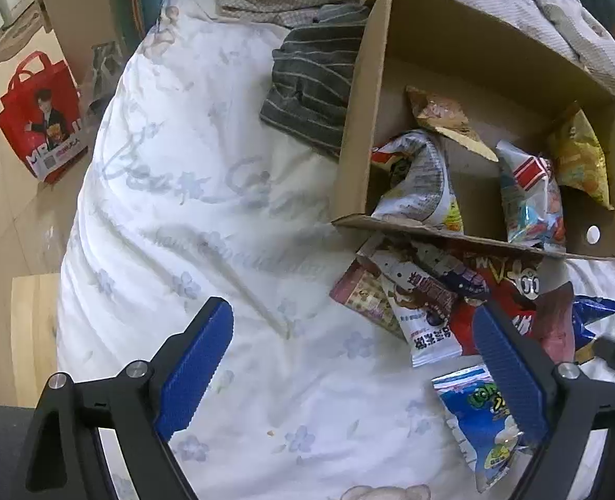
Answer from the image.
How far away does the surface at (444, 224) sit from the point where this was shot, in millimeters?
234

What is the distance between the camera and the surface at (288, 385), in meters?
0.217

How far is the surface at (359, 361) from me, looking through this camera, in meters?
0.229

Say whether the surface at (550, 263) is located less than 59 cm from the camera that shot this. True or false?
True.

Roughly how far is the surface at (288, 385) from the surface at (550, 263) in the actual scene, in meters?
0.292

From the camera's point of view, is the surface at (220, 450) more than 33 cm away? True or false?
False.

